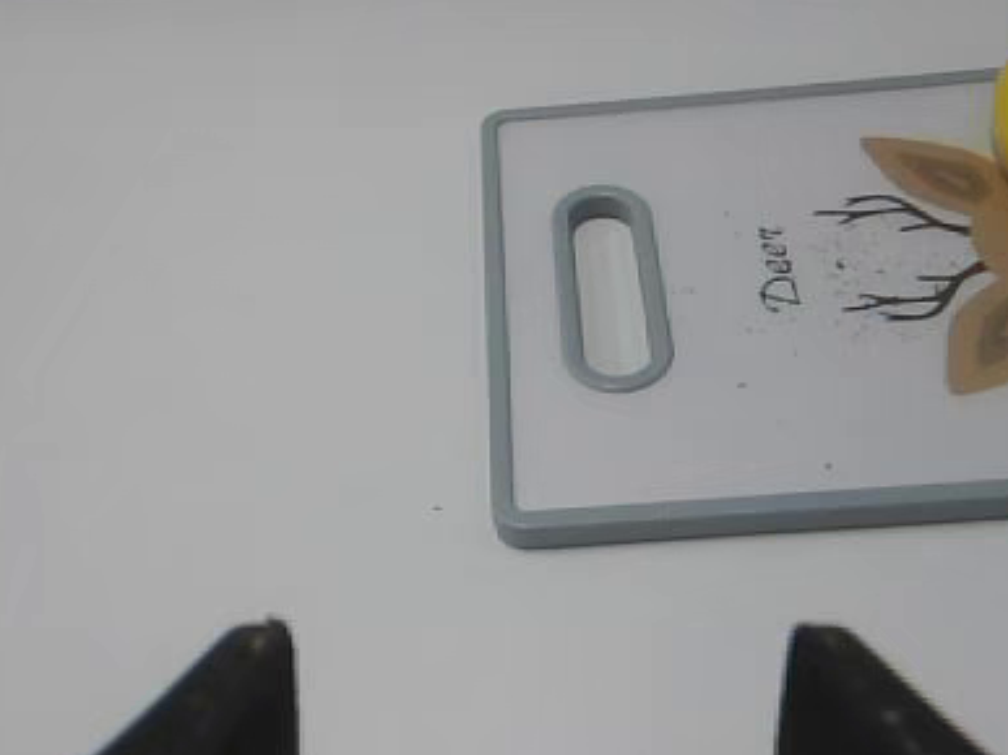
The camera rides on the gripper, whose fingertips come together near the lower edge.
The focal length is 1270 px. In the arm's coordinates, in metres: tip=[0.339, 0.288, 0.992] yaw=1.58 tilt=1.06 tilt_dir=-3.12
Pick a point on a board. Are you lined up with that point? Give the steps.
Board: pixel (532, 516)
Where the gripper would land if it went straight down: below the image
Gap right in the image ≈ -0.003 m
Gap up in the image ≈ 0.188 m
Image right, in the arm's axes = (cos(yaw), sin(yaw)) = (cos(1.58), sin(1.58)) = (-0.009, 1.000)
Image up, in the arm's axes = (-sin(yaw), cos(yaw)) = (-1.000, -0.009)
Move = gap right · image right + gap up · image up = -0.003 · (-0.009, 1.000) + 0.188 · (-1.000, -0.009) = (-0.188, -0.005) m
Target = tip + move = (0.339, 0.288) + (-0.188, -0.005) = (0.151, 0.283) m
Length of the move = √((-0.188)² + (-0.005)²) = 0.188 m
Lined up (within 0.02 m)? 0.188 ≥ 0.02, so no
